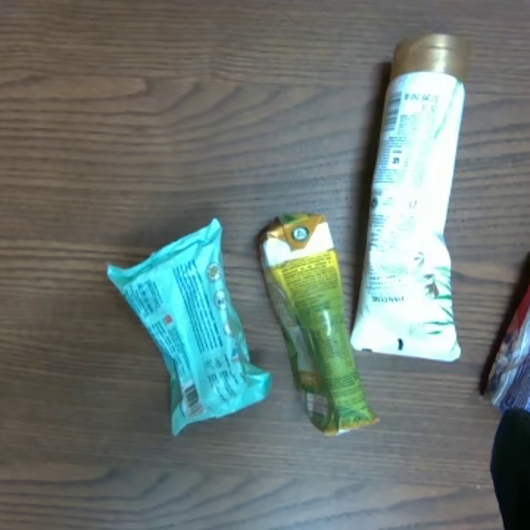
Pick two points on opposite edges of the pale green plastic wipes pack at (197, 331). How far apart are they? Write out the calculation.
Physical size: about 12.1 cm
Opposite edges: (163, 248), (231, 413)
Size in pixels = sqrt((231 - 163)^2 + (413 - 248)^2) = 178 px
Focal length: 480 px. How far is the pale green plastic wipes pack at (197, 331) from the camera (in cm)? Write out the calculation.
Distance from the camera = focal length * physical size / size in pixels = 480 * 12.1 / 178 = 32.6 cm
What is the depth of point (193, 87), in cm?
34.9
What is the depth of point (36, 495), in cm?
35.0
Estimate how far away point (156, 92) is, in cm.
34.9
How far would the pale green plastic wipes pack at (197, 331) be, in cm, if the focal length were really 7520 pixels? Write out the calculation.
Distance from the camera = focal length * physical size / size in pixels = 7520 * 12.1 / 178 = 511.2 cm
